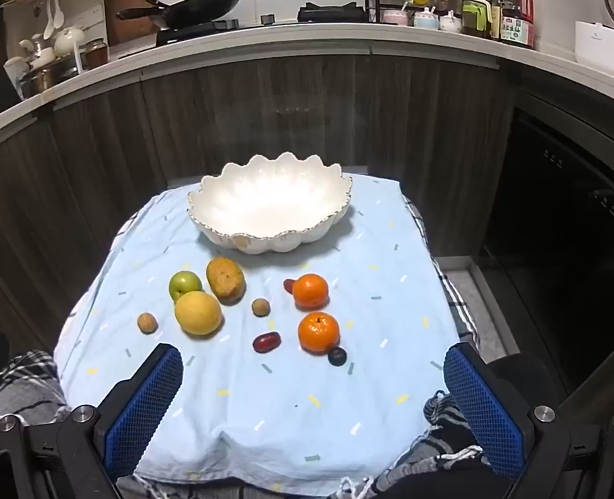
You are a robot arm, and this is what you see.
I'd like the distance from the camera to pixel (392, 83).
681 mm.
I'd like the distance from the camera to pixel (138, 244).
524 mm.
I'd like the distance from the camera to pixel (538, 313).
646 mm.
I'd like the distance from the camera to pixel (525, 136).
628 mm.
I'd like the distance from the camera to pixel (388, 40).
611 mm.
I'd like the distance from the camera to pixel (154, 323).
376 mm.
